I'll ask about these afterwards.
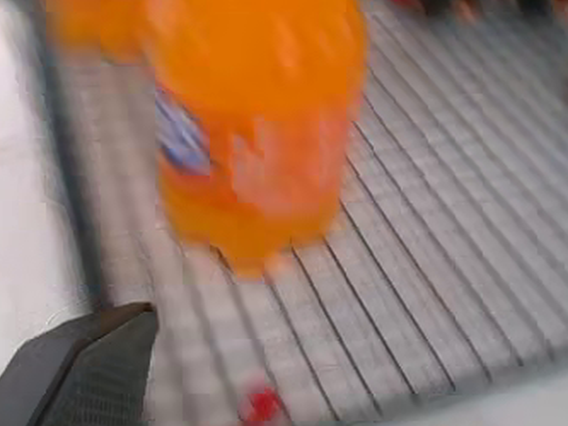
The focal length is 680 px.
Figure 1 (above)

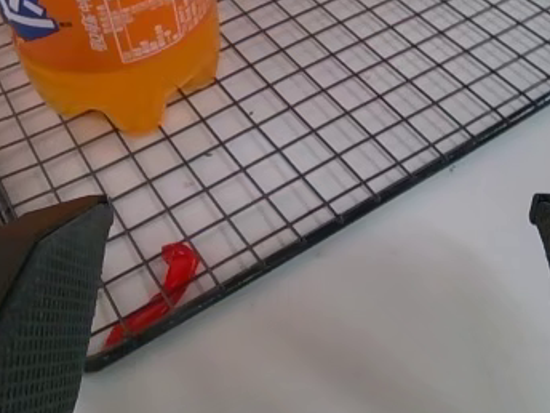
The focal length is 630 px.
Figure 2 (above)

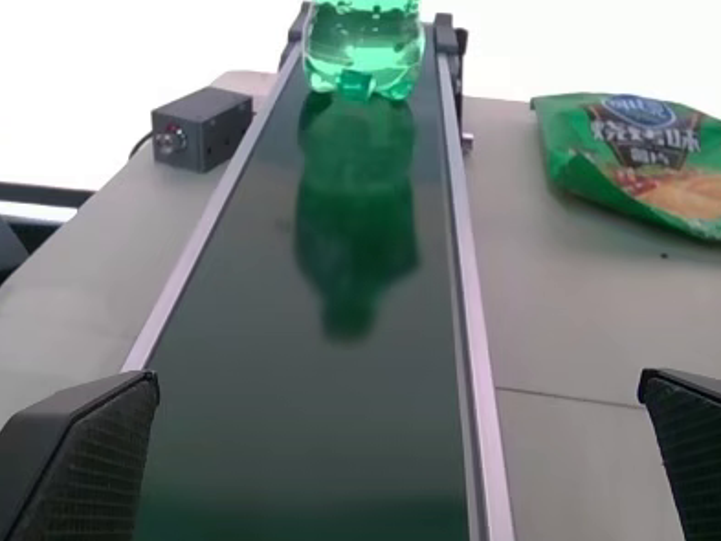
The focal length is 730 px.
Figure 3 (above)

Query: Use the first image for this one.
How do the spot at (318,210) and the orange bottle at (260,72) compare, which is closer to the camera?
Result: orange bottle at (260,72)
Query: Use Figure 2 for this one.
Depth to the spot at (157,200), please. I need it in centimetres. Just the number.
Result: 18.9
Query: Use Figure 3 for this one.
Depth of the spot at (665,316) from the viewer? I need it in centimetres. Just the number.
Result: 34.8
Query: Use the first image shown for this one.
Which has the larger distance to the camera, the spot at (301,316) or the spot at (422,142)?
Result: spot at (422,142)
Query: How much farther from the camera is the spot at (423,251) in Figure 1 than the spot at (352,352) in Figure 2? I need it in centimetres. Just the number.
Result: 8.4
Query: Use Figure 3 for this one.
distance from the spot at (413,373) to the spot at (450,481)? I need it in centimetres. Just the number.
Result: 3.8
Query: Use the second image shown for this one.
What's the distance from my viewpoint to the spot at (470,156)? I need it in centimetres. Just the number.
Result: 19.0
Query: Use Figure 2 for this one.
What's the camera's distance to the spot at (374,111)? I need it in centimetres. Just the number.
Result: 20.2
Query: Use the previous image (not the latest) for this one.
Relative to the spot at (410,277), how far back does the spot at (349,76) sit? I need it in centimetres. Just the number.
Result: 4.2
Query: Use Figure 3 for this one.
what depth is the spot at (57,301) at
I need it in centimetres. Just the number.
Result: 32.6
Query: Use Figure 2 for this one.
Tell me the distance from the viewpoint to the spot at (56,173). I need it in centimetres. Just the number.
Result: 19.7
